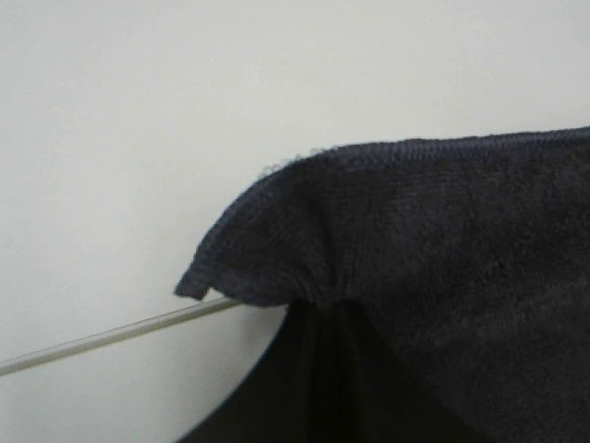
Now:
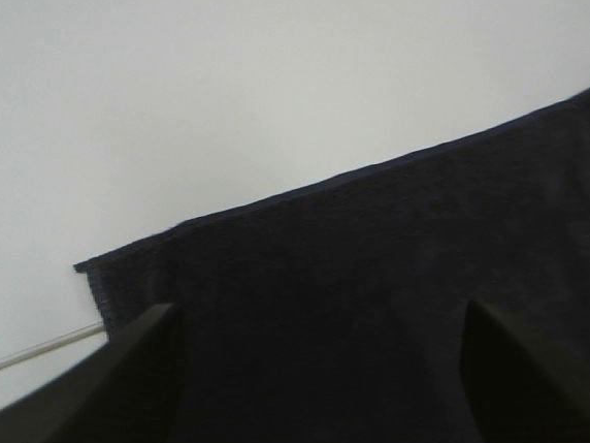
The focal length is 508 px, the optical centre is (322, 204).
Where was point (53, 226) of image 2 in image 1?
[118, 204]
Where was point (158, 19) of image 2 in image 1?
[243, 2]
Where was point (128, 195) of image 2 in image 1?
[203, 175]
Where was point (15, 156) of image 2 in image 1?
[85, 130]
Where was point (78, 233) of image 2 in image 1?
[146, 213]
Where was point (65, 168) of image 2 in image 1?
[137, 144]
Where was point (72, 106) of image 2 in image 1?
[149, 83]
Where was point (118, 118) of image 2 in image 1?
[196, 96]
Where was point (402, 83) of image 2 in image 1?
[517, 69]
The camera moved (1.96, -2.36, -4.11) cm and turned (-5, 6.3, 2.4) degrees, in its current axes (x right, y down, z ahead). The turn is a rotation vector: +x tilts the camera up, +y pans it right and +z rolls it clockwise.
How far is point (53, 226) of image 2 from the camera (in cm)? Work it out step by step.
Same point in image 1: (118, 204)
Lens distortion: small
Corrected for the turn = (118, 204) rotated by (5, -6.3, -2.4) degrees = (48, 169)
Parallax in y = 169 − 226 = -57 px
Pixels from centre = 169 − 204 = -35 px
Depth = (focal length × move down − pixels from centre × move ahead) ÷ parallax = (508 × (-2.36) − (-35) × (-4.11)) ÷ (-57) = (-1198.88 − 143.85) ÷ (-57) = -1342.73 ÷ (-57) = 23.6 cm
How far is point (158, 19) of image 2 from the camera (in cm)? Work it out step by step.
Same point in image 1: (243, 2)
Lens distortion: small
Corrected for the turn = (243, 2) rotated by (5, -6.3, -2.4) degrees = (170, -52)
Parallax in y = -52 − 19 = -71 px
Pixels from centre = -52 − 204 = -256 px
Depth = (focal length × move down − pixels from centre × move ahead) ÷ parallax = (508 × (-2.36) − (-256) × (-4.11)) ÷ (-71) = (-1198.88 − 1052.16) ÷ (-71) = -2251.04 ÷ (-71) = 31.7 cm
